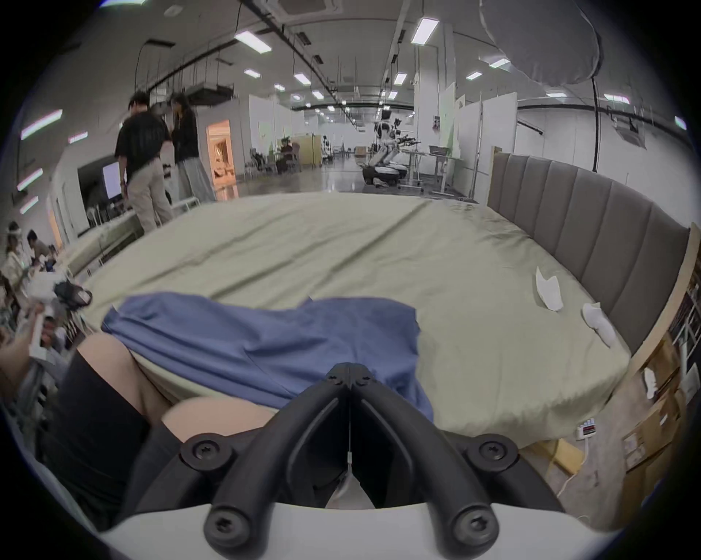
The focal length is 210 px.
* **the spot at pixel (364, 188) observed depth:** 3695 millimeters
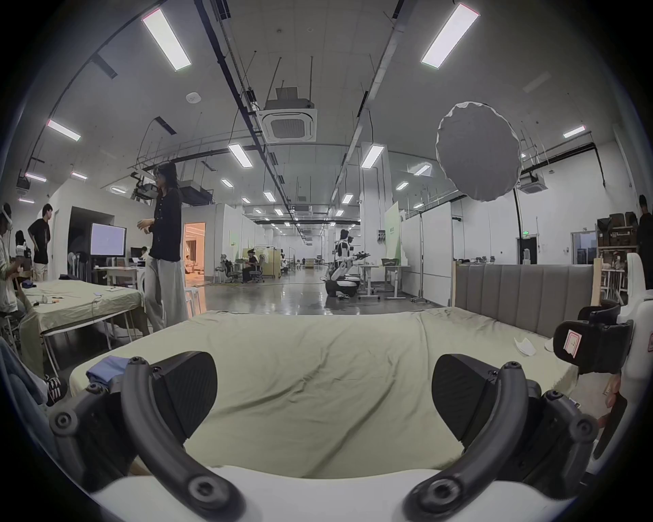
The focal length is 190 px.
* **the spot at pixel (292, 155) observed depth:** 7094 millimeters
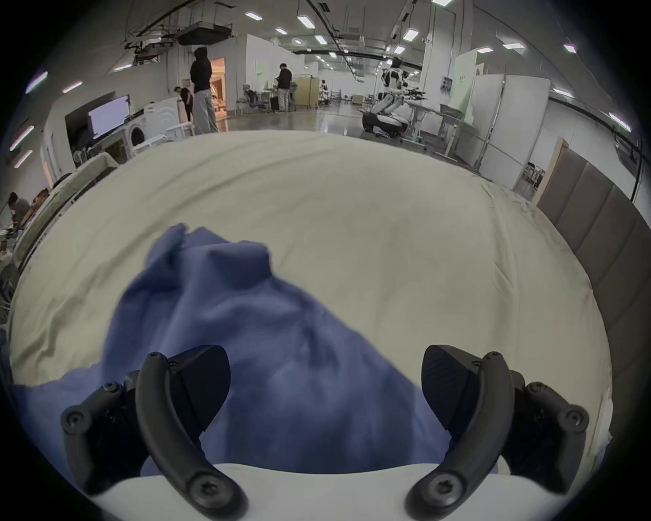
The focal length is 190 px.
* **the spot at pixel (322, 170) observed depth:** 311 millimeters
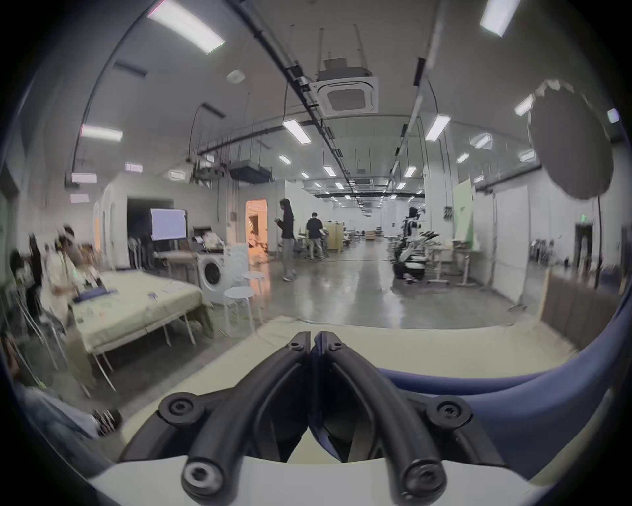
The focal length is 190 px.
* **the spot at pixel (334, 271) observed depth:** 4848 millimeters
